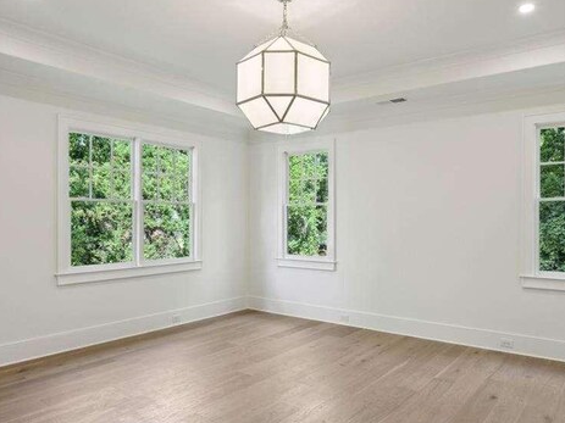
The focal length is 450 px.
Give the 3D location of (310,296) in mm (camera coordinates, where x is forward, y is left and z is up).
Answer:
(6101, -395, -1166)

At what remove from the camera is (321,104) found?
121 inches

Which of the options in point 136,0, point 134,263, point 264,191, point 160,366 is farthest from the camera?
point 264,191

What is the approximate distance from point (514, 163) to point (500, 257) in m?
0.99

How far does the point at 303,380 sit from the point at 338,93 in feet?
10.2

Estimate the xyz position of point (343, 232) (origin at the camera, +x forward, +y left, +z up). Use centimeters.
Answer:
(578, -80, -27)

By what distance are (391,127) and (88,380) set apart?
4.08 metres

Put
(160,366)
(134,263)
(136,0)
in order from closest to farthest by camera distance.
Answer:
1. (136,0)
2. (160,366)
3. (134,263)

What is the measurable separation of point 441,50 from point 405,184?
1.65 metres

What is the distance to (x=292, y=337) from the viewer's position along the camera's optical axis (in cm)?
519

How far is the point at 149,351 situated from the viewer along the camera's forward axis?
15.5 ft

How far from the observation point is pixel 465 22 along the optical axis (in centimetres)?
350

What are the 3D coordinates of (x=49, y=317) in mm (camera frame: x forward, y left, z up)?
(4684, 2310, -1058)

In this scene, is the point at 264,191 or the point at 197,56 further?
the point at 264,191

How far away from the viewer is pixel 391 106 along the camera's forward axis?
17.0ft

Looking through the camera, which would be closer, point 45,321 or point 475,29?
point 475,29

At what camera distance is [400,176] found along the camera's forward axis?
525cm

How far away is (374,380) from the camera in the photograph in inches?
148

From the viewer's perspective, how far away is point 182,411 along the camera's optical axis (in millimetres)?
3267

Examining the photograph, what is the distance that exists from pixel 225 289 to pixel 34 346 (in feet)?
8.23

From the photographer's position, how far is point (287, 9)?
11.1 feet

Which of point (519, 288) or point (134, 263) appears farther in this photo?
point (134, 263)

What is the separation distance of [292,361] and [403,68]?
10.4 ft
